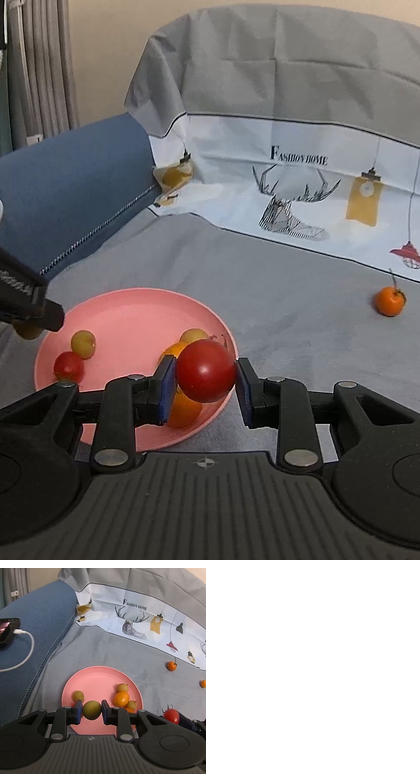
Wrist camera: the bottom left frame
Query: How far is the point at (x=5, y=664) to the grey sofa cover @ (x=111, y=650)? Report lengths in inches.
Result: About 13.0 inches apart.
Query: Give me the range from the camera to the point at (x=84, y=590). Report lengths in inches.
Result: That's 16.7 inches.
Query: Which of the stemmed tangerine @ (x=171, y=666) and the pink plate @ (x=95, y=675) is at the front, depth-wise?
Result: The pink plate is nearer the lens.
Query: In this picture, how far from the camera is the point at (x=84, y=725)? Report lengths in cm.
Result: I'd say 23.9 centimetres.
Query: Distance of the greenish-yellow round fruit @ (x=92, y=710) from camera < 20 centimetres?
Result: yes
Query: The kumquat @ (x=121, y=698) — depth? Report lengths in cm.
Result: 27.2 centimetres from the camera.
